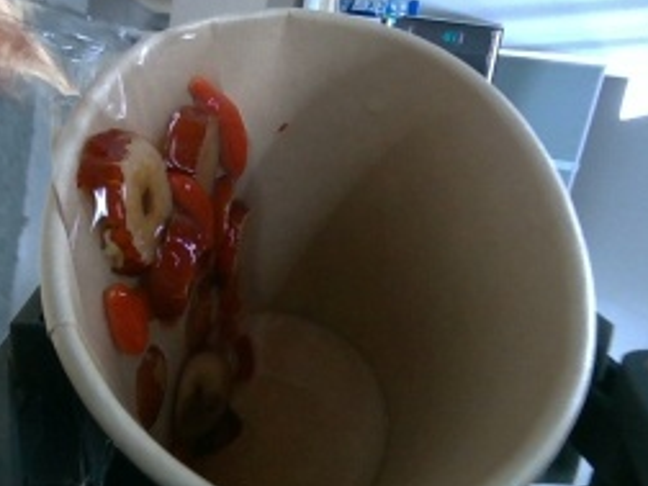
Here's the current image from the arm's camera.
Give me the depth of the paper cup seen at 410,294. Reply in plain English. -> The camera is 12.9 centimeters from the paper cup seen at 410,294.
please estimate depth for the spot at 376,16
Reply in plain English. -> 155.8 centimeters or so.
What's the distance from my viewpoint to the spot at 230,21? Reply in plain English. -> The camera is 9.2 centimeters from the spot at 230,21.
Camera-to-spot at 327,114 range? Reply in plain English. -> Looks like 11.9 centimeters.
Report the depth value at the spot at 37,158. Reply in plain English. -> Roughly 144.0 centimeters.
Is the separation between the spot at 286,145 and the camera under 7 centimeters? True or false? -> false
